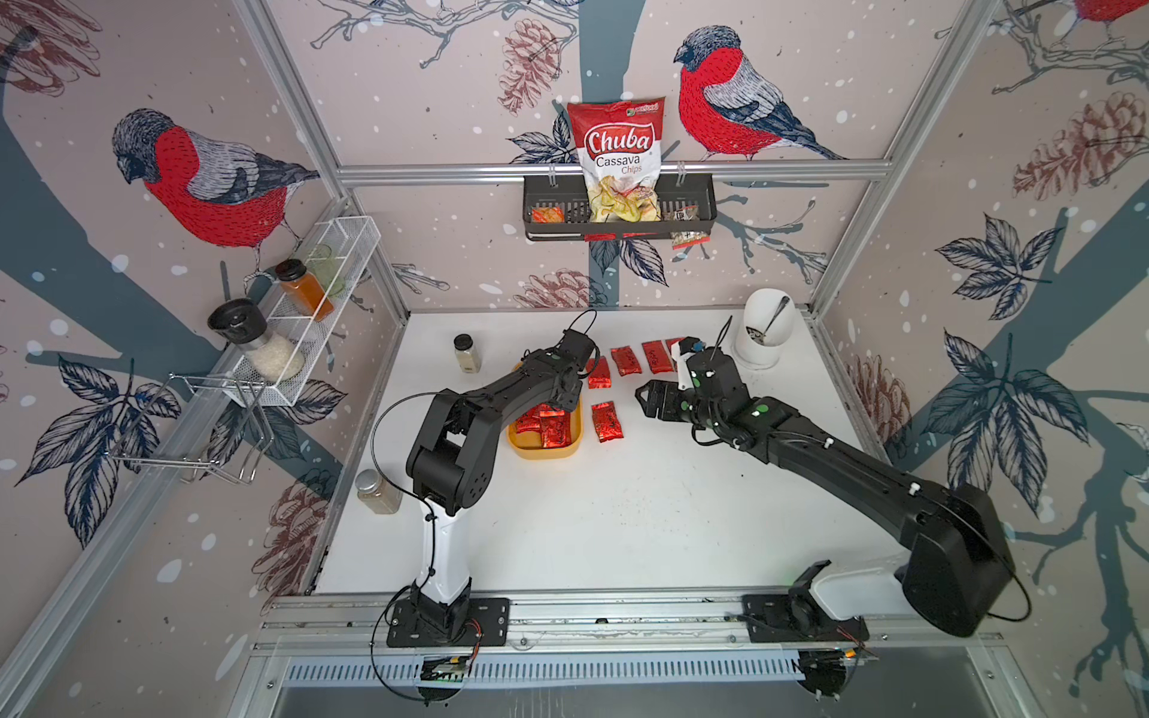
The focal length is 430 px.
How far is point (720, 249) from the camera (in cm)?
116.0
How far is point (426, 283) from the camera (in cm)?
120.8
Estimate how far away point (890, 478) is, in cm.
47.3
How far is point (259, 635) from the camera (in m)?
0.743
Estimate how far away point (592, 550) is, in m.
0.823
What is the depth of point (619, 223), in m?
0.881
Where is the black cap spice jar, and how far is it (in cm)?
(465, 350), 103.3 cm
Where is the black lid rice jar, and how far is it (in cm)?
(274, 358), 66.1 cm
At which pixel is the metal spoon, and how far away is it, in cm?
(759, 337), 110.2 cm
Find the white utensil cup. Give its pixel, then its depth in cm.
(767, 319), 104.2 cm
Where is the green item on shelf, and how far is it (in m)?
(327, 269), 0.768 m
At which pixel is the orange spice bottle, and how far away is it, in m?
(306, 294), 0.746 m
